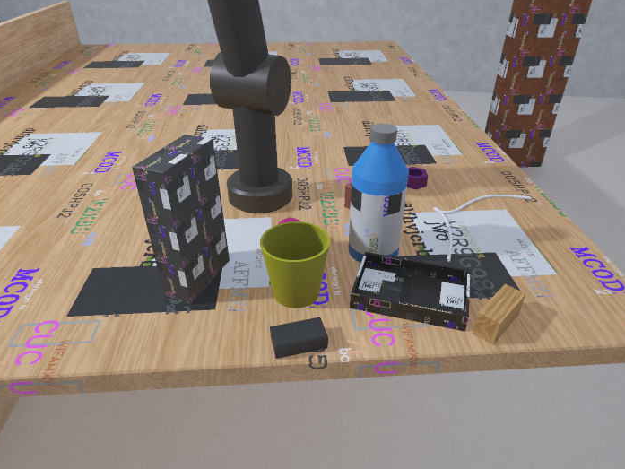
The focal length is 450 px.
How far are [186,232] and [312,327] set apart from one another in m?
0.166

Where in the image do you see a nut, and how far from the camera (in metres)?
(417,178), 0.733 metres

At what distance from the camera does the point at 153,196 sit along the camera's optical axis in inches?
17.62

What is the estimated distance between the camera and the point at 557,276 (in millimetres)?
556

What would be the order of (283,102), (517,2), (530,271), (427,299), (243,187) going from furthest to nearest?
(517,2), (243,187), (283,102), (530,271), (427,299)

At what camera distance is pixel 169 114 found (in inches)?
41.05

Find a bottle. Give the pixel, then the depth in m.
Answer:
(377, 196), 0.521 m

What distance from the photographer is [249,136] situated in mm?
634

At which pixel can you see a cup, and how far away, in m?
(295, 275), 0.476 m

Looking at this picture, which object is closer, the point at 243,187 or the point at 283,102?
the point at 283,102

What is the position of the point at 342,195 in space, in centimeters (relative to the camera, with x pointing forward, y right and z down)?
(72.6, 4.7, -6.2)

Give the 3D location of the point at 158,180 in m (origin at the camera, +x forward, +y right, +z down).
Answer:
(0.434, -0.147, -0.051)

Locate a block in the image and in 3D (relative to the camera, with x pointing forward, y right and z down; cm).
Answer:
(499, 314), at (45.9, 19.0, 8.1)

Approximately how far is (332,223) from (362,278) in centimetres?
13.2

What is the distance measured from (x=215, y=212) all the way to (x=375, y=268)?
0.678 feet

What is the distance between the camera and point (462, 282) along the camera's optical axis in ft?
1.782

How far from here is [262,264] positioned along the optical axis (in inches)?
22.87

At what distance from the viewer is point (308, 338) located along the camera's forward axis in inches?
17.74

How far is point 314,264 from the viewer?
47.4 cm

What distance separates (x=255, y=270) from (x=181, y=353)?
0.481ft
